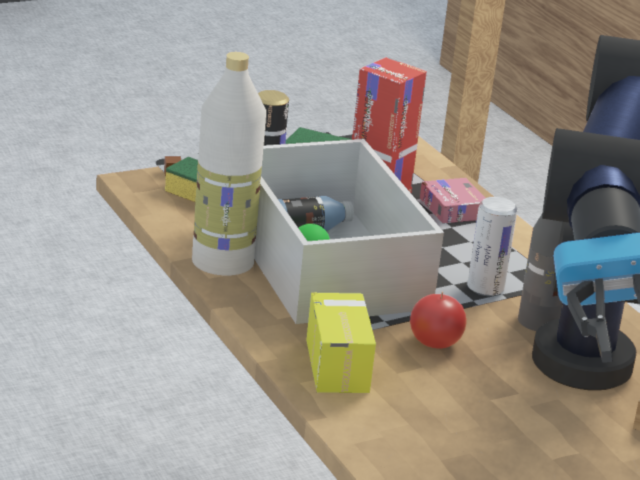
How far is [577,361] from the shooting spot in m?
2.152

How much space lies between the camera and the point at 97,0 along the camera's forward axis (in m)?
5.105

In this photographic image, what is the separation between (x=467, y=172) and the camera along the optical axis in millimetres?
4034

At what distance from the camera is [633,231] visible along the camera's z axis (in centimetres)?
169.4

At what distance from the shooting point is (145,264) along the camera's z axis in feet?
12.077

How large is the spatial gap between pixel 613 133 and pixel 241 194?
62.5 centimetres

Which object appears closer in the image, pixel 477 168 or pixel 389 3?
pixel 477 168

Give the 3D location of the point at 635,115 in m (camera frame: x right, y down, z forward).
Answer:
(0.350, -0.138, 1.858)

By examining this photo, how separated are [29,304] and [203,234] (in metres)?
1.255

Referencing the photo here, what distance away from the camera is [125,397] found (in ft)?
10.544

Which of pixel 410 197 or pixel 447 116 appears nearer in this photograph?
pixel 410 197

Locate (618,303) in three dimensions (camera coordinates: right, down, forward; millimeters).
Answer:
(380, 81, 2136)

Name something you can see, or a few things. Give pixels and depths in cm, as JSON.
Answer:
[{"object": "bottle", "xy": [229, 172], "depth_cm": 226.4}, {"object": "box", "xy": [340, 343], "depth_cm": 206.6}]

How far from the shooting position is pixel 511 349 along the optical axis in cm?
223.2

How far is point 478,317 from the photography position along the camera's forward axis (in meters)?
2.299

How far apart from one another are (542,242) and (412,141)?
406mm

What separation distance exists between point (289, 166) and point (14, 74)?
2.251m

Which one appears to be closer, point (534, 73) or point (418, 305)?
point (418, 305)
